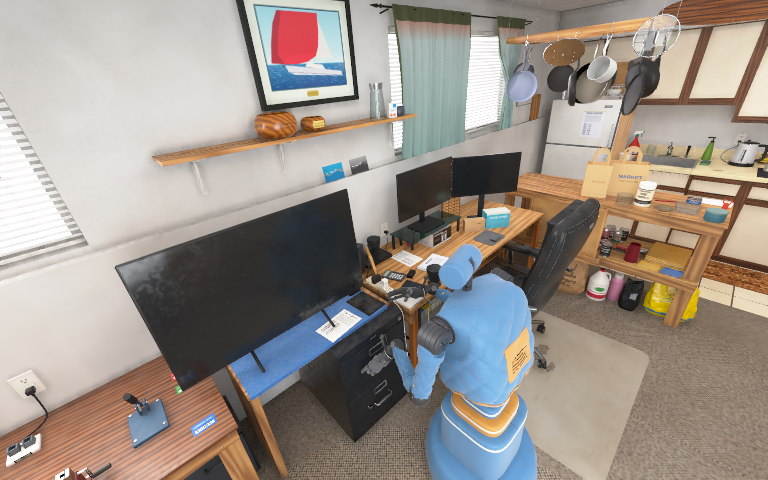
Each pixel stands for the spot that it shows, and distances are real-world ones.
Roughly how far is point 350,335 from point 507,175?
1.84 metres

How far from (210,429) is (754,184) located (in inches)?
176.50

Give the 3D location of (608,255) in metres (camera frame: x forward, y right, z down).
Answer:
(2.622, 1.891, 0.131)

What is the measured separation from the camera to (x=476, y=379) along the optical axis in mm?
1194

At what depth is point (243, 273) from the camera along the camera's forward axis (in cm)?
136.9

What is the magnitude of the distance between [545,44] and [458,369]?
12.240ft

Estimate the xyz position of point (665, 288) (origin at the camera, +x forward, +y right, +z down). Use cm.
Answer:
(252.5, 228.4, 39.3)

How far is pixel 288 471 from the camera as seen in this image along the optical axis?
175.4 centimetres

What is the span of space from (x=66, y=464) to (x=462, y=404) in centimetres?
156.6

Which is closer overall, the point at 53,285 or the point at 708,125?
the point at 53,285

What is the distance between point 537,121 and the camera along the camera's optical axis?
3.74 m

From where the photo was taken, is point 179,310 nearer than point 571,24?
Yes

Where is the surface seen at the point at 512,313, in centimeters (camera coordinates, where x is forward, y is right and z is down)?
(121.1, 50.0, 28.6)

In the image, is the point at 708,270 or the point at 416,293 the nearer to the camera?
the point at 416,293

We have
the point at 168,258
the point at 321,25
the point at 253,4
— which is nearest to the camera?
the point at 168,258

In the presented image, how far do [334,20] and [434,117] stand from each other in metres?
1.00

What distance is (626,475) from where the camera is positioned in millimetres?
1624

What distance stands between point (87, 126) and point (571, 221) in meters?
2.17

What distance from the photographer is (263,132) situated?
4.848 ft

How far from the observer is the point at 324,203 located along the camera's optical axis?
5.142ft

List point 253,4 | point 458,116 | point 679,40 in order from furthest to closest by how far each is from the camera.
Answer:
point 679,40 → point 458,116 → point 253,4

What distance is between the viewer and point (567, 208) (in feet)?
5.97

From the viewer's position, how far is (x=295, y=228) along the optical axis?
1.49 meters
